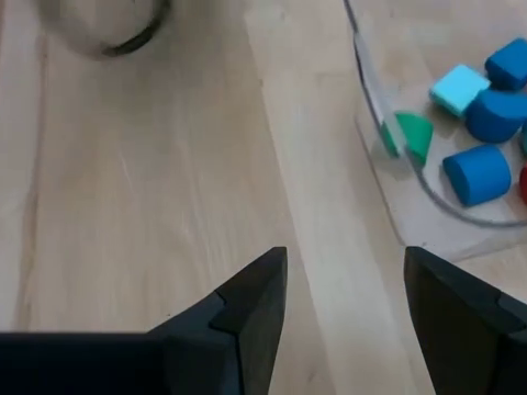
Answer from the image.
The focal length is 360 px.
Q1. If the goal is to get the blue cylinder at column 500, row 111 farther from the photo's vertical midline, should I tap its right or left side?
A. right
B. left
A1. B. left

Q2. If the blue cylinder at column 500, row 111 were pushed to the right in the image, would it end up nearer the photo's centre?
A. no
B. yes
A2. A. no

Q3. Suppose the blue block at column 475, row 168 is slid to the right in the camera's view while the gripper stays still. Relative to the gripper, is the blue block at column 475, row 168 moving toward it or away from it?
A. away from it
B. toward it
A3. A. away from it

